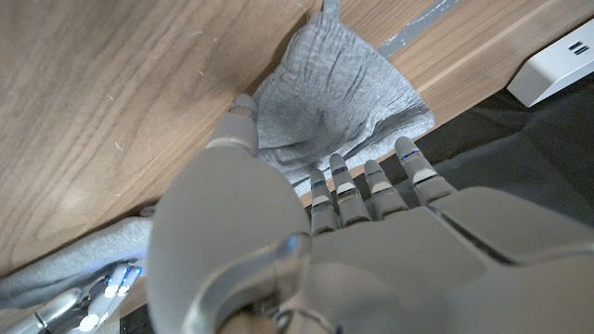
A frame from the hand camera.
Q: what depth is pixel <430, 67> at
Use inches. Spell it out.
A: nine inches
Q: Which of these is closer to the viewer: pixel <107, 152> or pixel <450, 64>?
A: pixel <107, 152>
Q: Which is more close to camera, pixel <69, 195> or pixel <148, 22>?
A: pixel <148, 22>
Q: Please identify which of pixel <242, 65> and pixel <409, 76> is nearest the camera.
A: pixel <242, 65>
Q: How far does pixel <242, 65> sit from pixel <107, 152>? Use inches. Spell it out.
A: five inches
